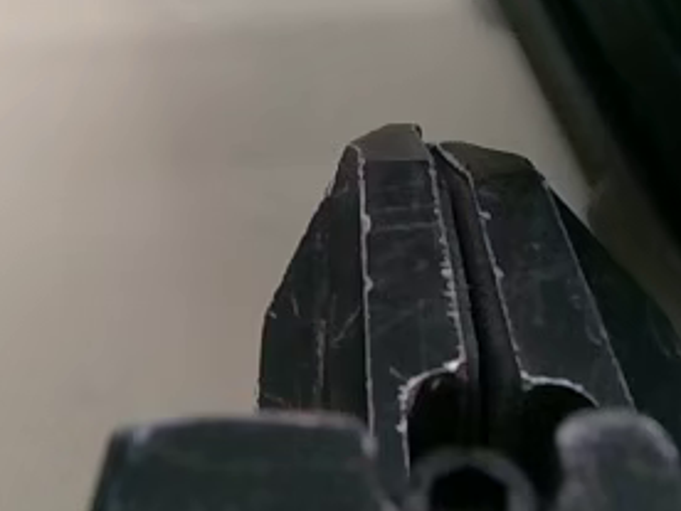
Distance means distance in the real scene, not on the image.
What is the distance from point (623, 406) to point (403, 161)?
0.029 m

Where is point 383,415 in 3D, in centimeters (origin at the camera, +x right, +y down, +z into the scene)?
(0.3, 0.9, 6.0)

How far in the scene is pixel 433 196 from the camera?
0.254ft

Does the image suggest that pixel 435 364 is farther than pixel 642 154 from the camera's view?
No

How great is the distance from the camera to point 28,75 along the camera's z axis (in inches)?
4.79

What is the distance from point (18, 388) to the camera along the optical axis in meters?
0.113

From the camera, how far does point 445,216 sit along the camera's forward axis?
0.076m

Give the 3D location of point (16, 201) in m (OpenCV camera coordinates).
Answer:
(-0.039, -0.007, 0.118)

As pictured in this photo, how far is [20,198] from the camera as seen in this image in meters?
0.118

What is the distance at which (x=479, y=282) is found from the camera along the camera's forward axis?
70mm

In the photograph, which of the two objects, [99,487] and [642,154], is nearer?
[99,487]

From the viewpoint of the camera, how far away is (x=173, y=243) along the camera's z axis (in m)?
0.116

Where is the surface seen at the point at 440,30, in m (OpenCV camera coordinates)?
(0.013, -0.029, 0.123)

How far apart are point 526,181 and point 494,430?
0.078 ft

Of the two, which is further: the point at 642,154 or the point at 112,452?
the point at 642,154

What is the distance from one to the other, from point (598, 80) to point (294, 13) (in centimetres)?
4.6

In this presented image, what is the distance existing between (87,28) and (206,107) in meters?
0.019

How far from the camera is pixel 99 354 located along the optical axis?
11.4 cm

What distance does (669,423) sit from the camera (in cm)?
6.2

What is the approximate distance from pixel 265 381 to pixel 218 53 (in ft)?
0.213

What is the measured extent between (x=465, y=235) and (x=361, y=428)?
24mm
